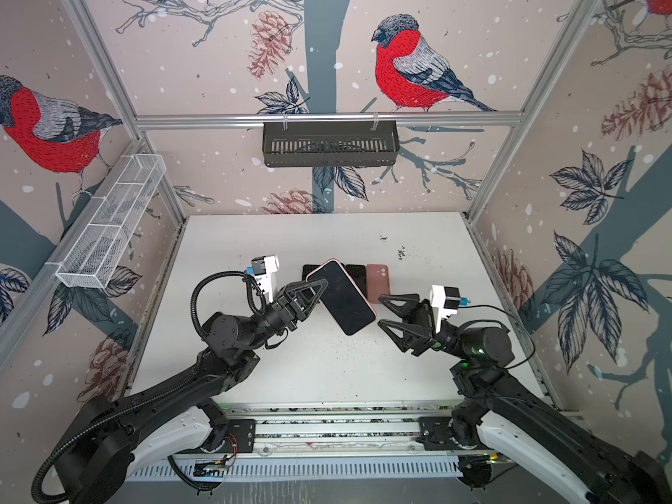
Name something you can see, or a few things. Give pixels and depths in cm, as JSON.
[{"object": "empty pink phone case", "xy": [378, 276], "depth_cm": 106.1}, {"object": "aluminium base rail", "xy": [295, 432], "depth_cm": 76.0}]
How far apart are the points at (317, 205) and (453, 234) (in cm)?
55.1
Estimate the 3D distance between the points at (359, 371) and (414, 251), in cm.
50.1
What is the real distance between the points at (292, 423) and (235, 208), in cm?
82.0
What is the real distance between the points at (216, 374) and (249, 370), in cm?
7.4
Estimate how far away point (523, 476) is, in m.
0.692
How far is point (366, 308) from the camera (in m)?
0.589
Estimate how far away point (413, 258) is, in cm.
111.4
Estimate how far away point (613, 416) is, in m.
0.677
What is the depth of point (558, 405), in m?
0.834
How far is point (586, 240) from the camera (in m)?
0.735
